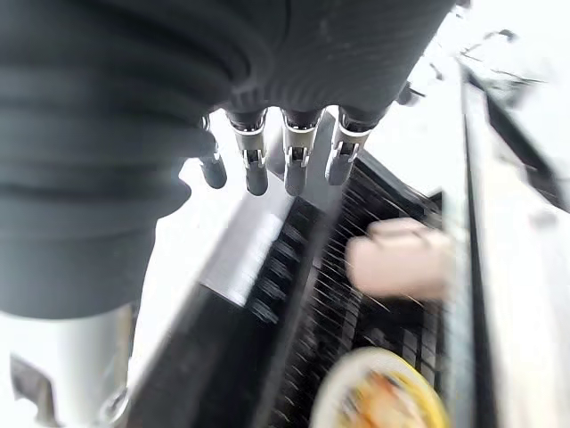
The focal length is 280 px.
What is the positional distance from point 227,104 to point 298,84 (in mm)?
21

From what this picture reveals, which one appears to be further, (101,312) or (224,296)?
(224,296)

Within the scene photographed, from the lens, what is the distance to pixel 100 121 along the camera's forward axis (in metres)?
0.048

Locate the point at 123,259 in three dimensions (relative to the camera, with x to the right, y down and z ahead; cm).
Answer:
(-3.4, 0.7, 6.5)

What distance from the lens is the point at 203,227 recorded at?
0.292 m

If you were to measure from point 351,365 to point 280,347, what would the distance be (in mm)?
120

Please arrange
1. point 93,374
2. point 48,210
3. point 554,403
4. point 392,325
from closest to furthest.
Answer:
point 48,210, point 93,374, point 554,403, point 392,325

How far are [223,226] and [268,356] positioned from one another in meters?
0.155

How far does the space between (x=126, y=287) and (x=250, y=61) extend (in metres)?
0.060

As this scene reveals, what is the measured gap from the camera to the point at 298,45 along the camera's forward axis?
0.060 m

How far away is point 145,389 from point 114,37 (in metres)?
0.259

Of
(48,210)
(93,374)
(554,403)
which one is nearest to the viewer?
(48,210)

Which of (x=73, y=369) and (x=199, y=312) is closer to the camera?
(x=73, y=369)

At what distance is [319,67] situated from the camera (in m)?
0.067

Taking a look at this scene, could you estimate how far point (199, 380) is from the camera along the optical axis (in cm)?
26.4

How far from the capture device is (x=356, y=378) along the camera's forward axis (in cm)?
37.2

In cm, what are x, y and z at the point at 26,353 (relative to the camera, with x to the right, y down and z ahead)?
(-5.5, 2.8, 6.4)

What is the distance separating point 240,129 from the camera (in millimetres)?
125

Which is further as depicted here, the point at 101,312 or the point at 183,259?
the point at 183,259

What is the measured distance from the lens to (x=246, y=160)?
157 mm

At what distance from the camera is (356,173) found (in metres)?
0.514

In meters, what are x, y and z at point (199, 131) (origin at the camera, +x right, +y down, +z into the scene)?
(-0.017, -0.023, 0.065)
